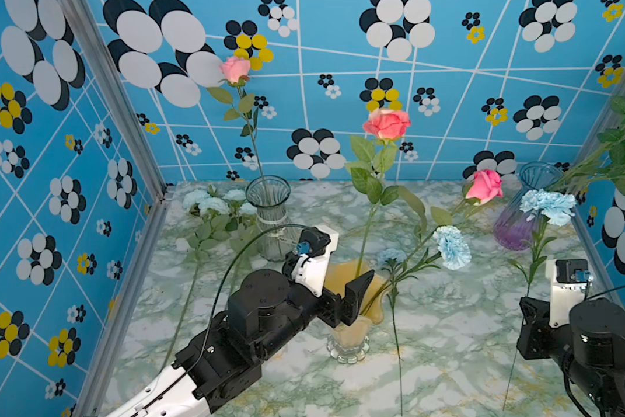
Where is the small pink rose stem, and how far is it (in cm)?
(484, 187), 63.0 cm
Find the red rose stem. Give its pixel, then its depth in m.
(383, 127), 0.737 m
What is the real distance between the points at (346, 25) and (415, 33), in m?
0.151
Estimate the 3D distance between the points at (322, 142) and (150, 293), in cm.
57.6
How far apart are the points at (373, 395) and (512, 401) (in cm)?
27.7
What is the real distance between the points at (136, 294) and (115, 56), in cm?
54.8
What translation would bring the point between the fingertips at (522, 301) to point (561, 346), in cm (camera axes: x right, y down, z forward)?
-0.5, 3.6, -12.7
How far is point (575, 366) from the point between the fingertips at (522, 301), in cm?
16.4
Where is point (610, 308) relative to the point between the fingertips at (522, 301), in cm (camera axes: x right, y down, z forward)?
1.2, -2.7, -20.1
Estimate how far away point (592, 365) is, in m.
0.482
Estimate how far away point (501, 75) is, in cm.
100.4
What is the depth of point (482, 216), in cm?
116.5
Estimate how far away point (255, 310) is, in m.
0.483
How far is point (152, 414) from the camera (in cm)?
46.1
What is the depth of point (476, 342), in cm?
93.8
